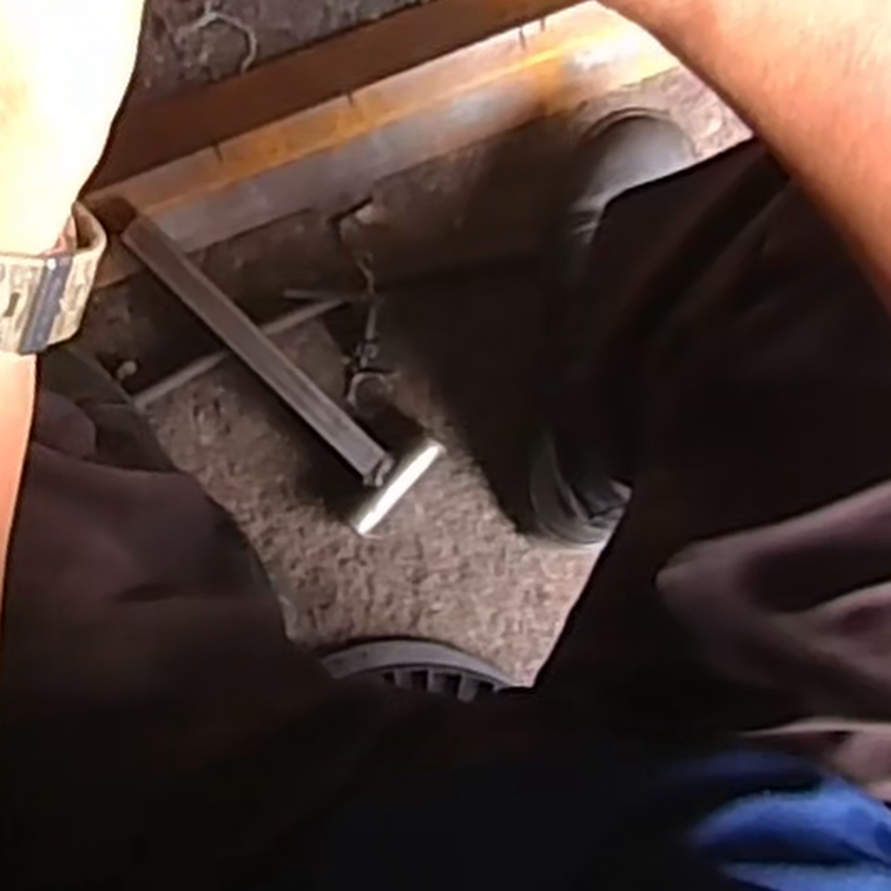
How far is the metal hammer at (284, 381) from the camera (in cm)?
83.5
